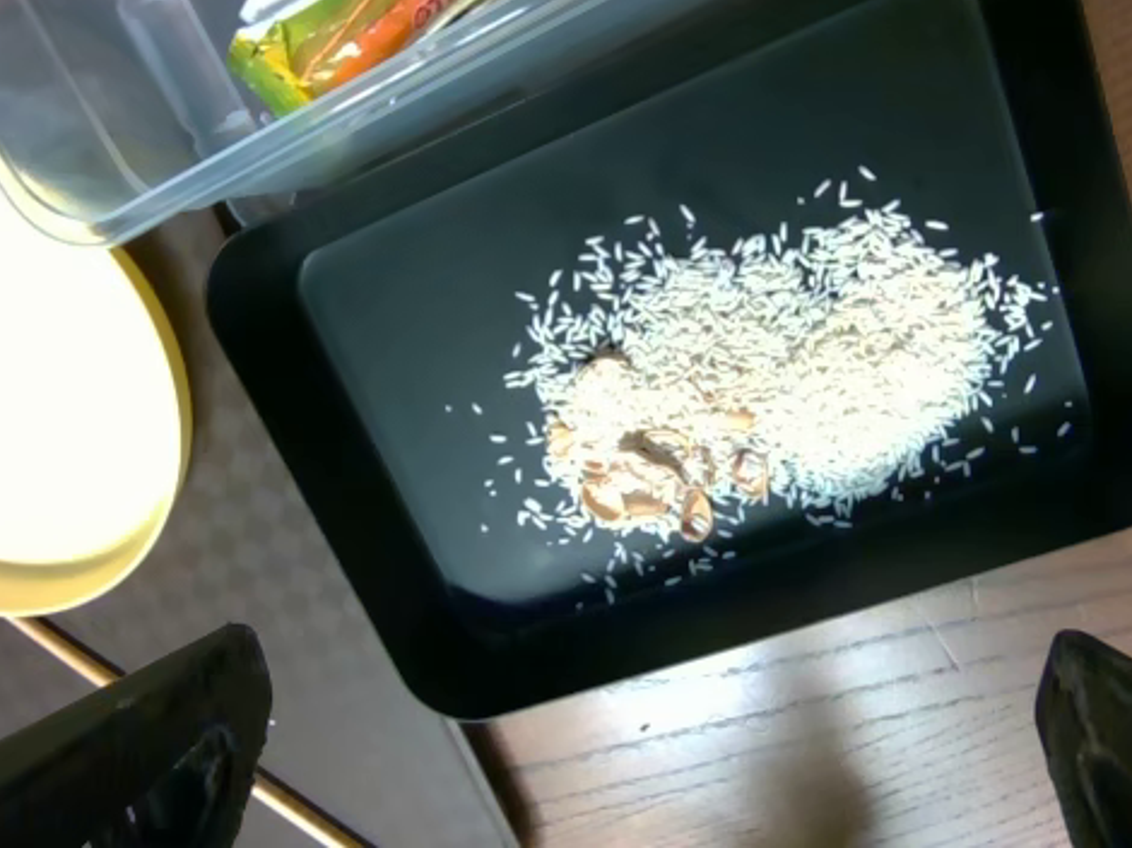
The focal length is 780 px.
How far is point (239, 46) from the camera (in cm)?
23.0
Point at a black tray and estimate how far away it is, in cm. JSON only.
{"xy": [921, 78], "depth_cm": 24.4}
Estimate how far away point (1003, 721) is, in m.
0.31
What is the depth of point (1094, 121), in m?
0.21
